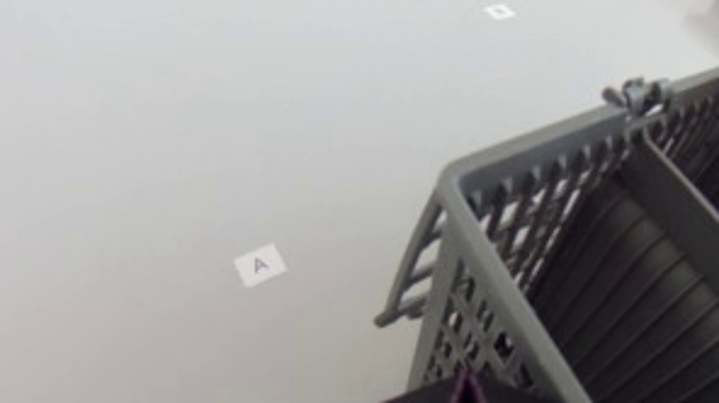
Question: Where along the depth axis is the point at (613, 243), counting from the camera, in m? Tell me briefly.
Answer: The camera is 0.125 m from the point at (613, 243).

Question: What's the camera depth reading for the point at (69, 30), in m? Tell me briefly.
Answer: 0.322 m.

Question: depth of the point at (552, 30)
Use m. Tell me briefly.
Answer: Its depth is about 0.334 m.

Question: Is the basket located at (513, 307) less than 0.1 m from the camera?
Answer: yes

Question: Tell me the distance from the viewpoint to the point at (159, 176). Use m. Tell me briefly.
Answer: About 0.247 m.

